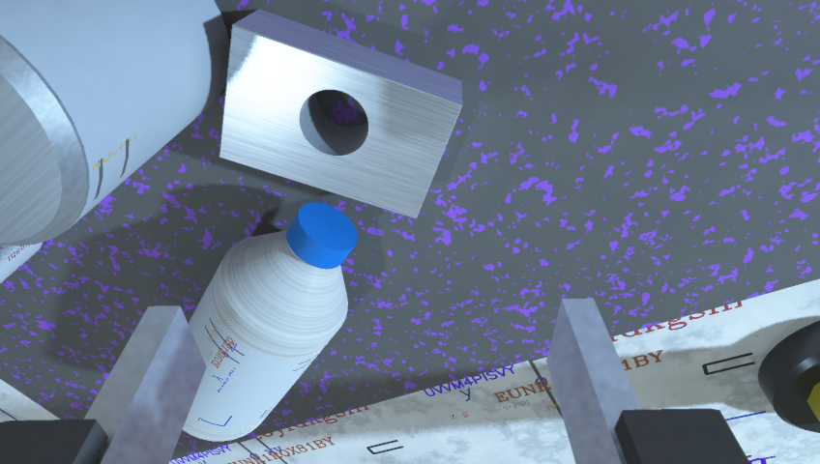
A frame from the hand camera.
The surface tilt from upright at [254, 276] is 35°.
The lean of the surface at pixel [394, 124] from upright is 90°.
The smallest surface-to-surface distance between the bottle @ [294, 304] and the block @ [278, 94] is 1.2cm.
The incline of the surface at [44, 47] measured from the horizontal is 90°.
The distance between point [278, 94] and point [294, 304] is 9.2cm.
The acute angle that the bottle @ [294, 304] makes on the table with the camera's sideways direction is 57°.
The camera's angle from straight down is 35°.
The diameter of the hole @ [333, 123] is 2.9cm.
